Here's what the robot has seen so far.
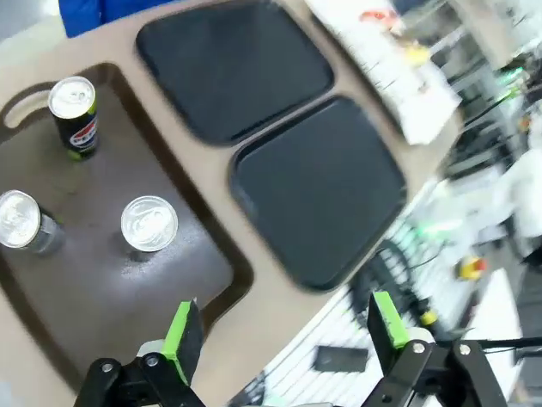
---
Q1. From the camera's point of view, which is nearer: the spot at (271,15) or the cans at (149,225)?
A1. cans at (149,225)

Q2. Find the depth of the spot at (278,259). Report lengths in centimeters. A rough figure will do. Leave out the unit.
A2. 45

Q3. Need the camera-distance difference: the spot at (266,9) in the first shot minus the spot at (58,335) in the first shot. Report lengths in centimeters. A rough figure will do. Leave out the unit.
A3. 28

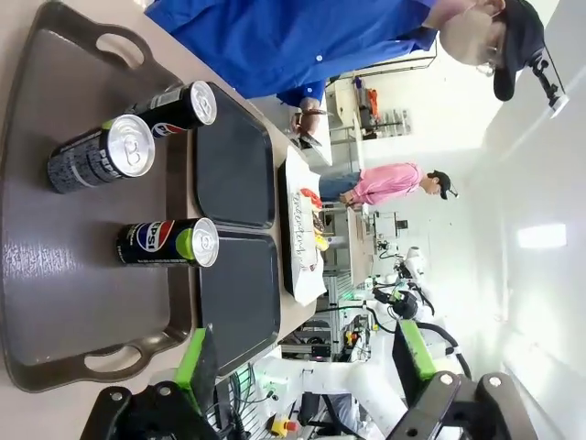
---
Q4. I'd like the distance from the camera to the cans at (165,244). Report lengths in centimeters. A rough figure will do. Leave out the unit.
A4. 32

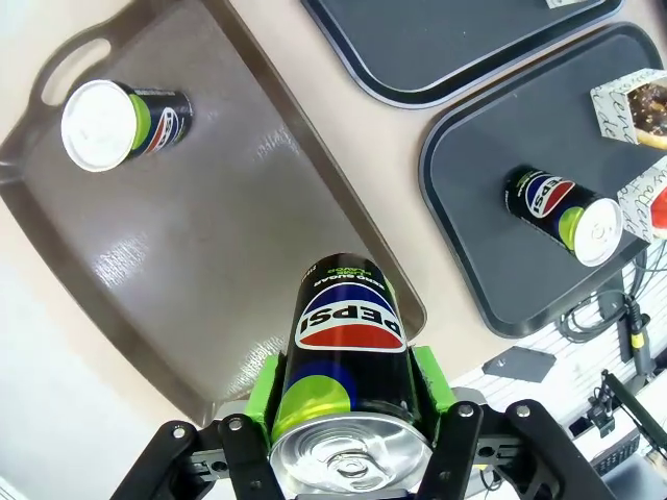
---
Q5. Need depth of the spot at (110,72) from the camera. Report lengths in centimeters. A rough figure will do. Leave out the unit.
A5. 25

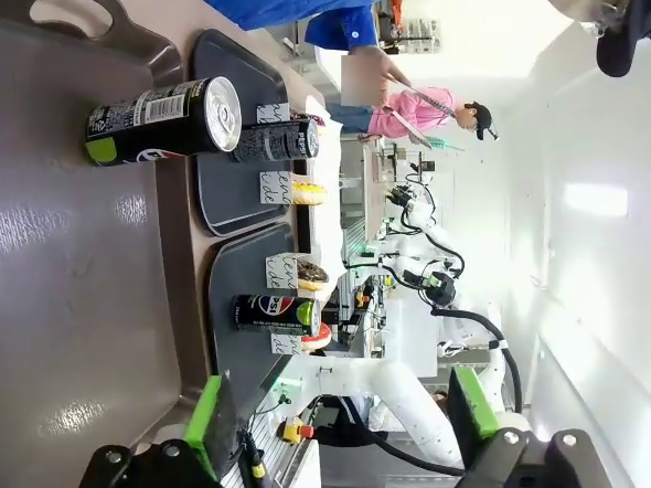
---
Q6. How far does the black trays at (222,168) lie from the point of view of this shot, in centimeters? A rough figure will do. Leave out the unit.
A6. 50

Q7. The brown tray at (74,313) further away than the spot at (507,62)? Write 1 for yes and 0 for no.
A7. 0

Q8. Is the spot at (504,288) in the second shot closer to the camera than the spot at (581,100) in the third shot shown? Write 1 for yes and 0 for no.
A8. 0

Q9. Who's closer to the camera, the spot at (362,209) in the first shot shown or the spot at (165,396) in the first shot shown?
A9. spot at (165,396) in the first shot shown

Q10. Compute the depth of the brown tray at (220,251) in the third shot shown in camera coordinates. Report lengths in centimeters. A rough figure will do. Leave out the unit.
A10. 33

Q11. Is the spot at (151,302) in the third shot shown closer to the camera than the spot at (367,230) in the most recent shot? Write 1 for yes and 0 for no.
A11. 1

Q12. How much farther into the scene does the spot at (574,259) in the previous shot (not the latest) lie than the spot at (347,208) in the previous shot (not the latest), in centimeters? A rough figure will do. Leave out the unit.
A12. 5

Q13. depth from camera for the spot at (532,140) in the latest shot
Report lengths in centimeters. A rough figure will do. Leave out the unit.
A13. 337

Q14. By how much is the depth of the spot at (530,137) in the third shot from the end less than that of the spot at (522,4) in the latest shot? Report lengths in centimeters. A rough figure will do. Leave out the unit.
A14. 83

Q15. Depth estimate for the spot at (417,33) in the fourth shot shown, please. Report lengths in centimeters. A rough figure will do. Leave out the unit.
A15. 362

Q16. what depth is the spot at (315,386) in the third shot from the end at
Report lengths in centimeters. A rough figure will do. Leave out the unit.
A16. 100

